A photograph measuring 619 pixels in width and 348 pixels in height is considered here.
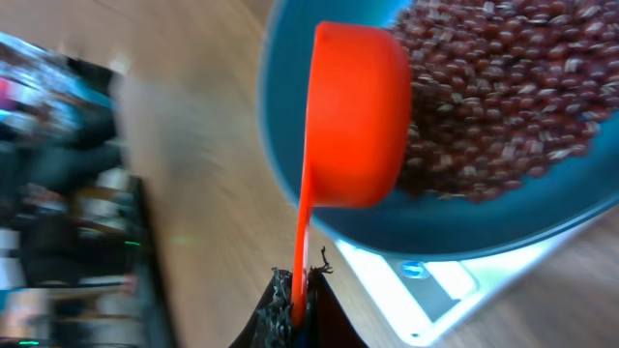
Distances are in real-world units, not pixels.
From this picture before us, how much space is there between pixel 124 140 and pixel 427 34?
0.73m

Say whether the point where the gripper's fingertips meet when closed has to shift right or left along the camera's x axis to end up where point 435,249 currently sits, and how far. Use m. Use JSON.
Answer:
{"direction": "right", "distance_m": 0.043}

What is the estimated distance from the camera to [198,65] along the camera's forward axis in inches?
18.94

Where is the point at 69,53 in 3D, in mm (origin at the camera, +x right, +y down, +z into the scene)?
(-573, -287, 749)

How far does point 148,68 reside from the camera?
25.96 inches

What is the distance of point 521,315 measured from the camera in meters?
0.16

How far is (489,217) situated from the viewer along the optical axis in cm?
12.4

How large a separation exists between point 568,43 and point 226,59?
1.245 feet

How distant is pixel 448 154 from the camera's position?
0.473 feet

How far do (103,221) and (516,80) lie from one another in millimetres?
540

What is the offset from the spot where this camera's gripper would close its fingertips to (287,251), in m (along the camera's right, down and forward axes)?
(-0.017, 0.038, 0.192)

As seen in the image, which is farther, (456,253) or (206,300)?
(206,300)

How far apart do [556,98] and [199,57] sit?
470mm

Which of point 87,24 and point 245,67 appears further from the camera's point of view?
point 87,24

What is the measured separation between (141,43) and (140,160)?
30.6cm

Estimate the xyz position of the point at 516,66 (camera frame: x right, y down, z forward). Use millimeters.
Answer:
(87, -44, 129)

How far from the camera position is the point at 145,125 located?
62.4 cm

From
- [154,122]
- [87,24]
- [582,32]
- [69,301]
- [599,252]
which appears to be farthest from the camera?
[87,24]

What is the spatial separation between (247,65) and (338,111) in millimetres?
324

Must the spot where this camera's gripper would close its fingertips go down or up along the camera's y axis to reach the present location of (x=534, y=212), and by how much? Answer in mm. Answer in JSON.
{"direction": "up", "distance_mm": 21}

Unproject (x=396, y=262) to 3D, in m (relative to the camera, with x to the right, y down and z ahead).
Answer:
(0.055, 0.055, 0.194)

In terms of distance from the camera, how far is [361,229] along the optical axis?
0.13 metres

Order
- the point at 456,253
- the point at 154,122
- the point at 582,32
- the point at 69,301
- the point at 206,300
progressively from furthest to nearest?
the point at 154,122 → the point at 69,301 → the point at 206,300 → the point at 582,32 → the point at 456,253

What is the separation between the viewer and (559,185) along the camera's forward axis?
0.12m

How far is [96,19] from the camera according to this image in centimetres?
72.8

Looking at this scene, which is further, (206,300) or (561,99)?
(206,300)

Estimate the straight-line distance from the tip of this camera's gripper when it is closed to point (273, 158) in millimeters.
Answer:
75
